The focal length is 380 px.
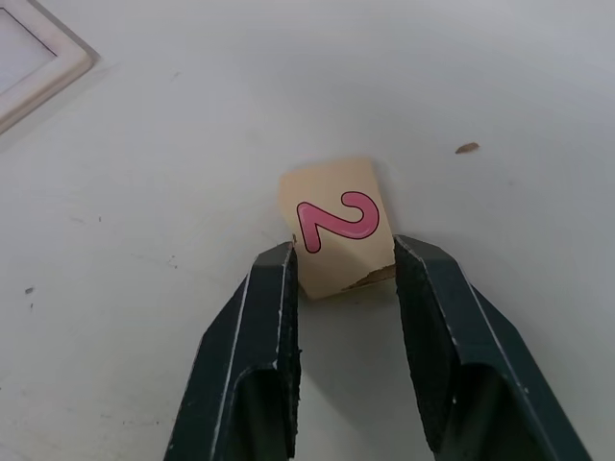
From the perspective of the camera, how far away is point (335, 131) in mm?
113

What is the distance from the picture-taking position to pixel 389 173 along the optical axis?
107 mm

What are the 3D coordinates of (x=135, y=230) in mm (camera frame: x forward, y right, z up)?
(106, -48, 0)

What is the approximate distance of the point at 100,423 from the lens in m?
0.087

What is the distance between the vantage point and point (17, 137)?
11.8cm

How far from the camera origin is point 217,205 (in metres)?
0.107

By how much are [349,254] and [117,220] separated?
2.60 inches

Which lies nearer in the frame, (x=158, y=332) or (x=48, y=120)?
(x=158, y=332)

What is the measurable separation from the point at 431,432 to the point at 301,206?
0.060 metres

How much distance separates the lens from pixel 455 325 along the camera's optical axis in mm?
62

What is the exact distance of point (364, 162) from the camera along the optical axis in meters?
0.107

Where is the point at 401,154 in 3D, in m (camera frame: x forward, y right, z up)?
(0.109, 0.027, 0.022)

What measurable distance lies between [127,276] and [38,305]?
0.079 feet

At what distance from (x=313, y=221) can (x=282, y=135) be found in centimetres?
3.1

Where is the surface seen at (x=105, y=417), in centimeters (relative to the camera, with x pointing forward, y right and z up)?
(8.7, -4.7, -4.4)

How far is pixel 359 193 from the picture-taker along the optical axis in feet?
0.337

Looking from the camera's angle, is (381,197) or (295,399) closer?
(295,399)

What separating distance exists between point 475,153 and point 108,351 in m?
0.113

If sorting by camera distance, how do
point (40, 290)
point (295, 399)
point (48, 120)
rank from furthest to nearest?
point (48, 120)
point (40, 290)
point (295, 399)

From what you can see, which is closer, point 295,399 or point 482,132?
point 295,399

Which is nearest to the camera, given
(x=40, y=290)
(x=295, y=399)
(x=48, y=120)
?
(x=295, y=399)

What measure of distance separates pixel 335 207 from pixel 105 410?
0.244 ft

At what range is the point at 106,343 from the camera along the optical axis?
9.4 centimetres
